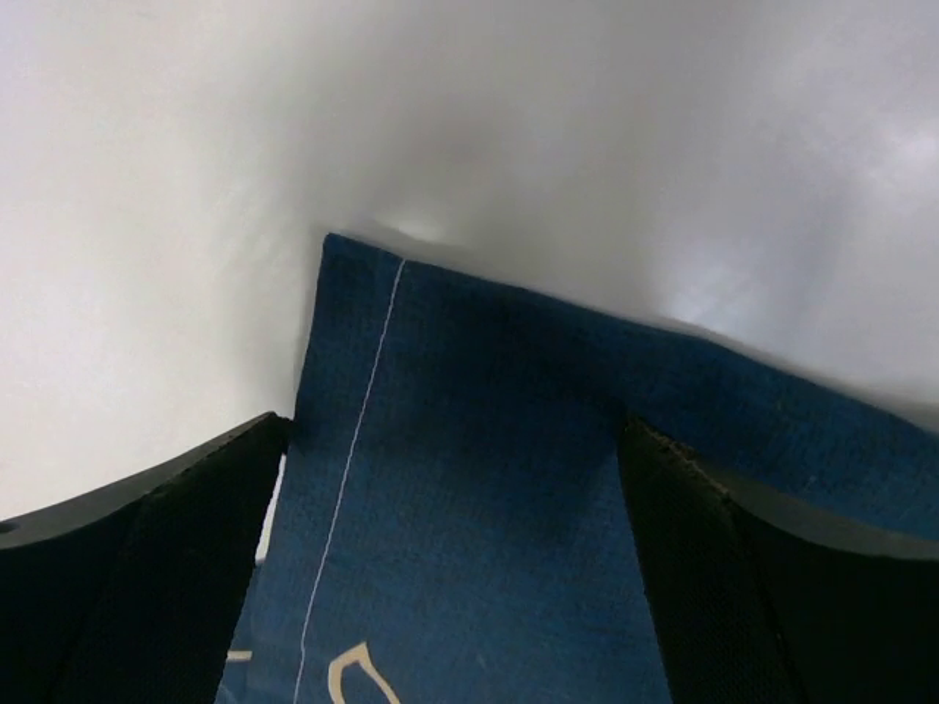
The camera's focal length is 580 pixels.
- Quick sanity check: is the navy cloth located at (451, 563) closer than 4 inches to the end effector tips?
- Yes.
